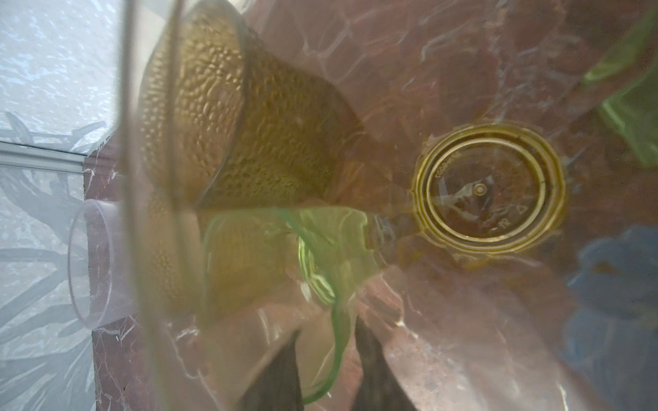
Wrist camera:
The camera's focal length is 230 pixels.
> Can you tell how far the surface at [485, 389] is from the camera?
Around 121 millimetres.
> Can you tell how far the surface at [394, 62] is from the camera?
Around 148 millimetres.
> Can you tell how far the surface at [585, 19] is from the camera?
Around 106 millimetres.
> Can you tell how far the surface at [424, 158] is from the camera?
Around 138 millimetres.
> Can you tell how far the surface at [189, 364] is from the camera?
Around 249 millimetres.
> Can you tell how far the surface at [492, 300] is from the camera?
Around 120 millimetres.
